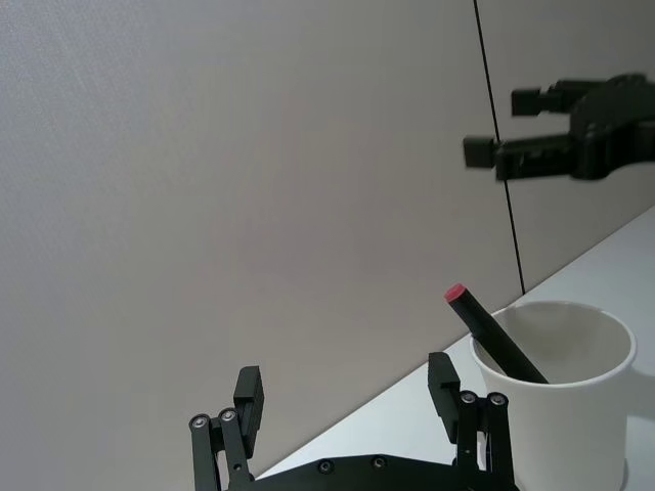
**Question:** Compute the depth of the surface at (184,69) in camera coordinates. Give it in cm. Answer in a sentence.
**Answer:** The camera is separated from the surface at (184,69) by 28.3 centimetres.

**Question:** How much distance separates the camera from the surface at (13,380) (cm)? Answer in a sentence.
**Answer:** The image puts the surface at (13,380) at a depth of 25.9 centimetres.

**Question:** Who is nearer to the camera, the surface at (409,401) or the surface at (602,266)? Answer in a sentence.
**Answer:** Depth-wise, of the surface at (409,401) and the surface at (602,266), the nearer is the surface at (409,401).

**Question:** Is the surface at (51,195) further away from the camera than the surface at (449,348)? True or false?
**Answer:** false

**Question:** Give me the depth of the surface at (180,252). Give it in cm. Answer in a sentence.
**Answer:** Measured from the camera, the surface at (180,252) is 29.9 centimetres away.

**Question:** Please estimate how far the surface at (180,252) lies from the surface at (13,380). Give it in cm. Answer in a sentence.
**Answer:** The distance from the surface at (180,252) to the surface at (13,380) is 13.1 centimetres.

